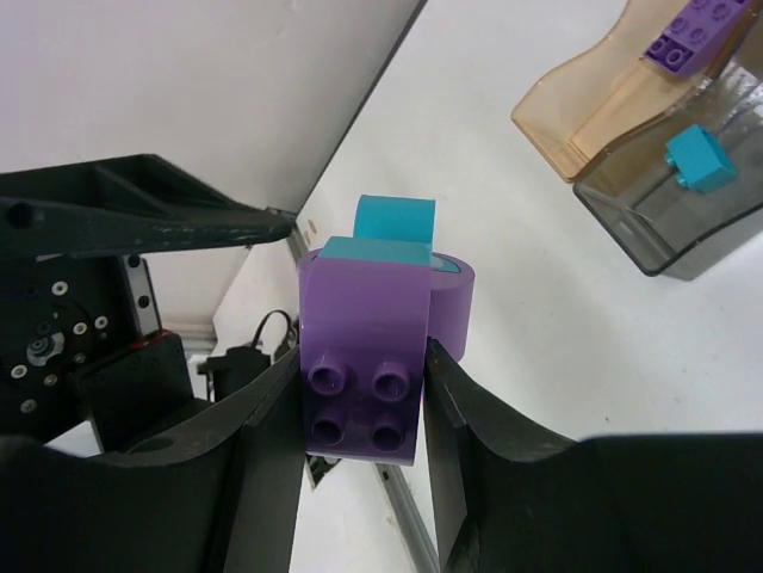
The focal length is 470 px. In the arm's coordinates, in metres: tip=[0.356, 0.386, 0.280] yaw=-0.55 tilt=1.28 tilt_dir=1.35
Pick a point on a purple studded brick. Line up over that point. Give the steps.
Purple studded brick: at (364, 309)
Spot straight below the gripper: (652, 379)
Gap right in the picture ≈ 0.025 m, after correcting for the viewing angle (in raw pixels, the point is left of the landing spot)
Gap up in the picture ≈ 0.006 m
Picture right, in the arm's axes = (cos(yaw), sin(yaw)) = (cos(-0.55), sin(-0.55)) = (0.853, -0.523)
Picture up, in the arm's axes = (-sin(yaw), cos(yaw)) = (0.523, 0.853)
Move = gap right × picture right + gap up × picture up = 0.025 × (0.853, -0.523) + 0.006 × (0.523, 0.853) = (0.024, -0.008) m
New position = tip + move = (0.356, 0.386) + (0.024, -0.008) = (0.380, 0.378) m
Length of the move = √(0.024² + (-0.008)²) = 0.025 m
Lined up already (within 0.02 m)? 0.025 ≥ 0.02, so no
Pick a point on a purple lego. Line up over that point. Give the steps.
Purple lego: at (687, 47)
Spot straight below the gripper: (652, 379)
Gap right in the picture ≈ 0.063 m
Gap up in the picture ≈ 0.203 m
Picture right, in the arm's axes = (cos(yaw), sin(yaw)) = (cos(-0.55), sin(-0.55)) = (0.853, -0.523)
Picture up, in the arm's axes = (-sin(yaw), cos(yaw)) = (0.523, 0.853)
Move = gap right × picture right + gap up × picture up = 0.063 × (0.853, -0.523) + 0.203 × (0.523, 0.853) = (0.160, 0.140) m
New position = tip + move = (0.356, 0.386) + (0.160, 0.140) = (0.516, 0.526) m
Length of the move = √(0.160² + 0.140²) = 0.213 m
Lined up already (within 0.02 m)? 0.213 ≥ 0.02, so no
